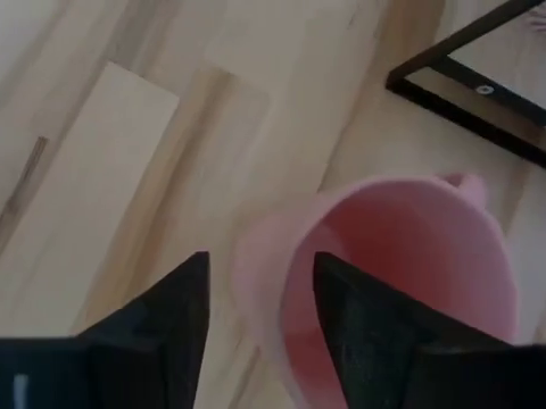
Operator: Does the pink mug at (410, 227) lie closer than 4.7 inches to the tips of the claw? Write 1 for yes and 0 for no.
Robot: 1
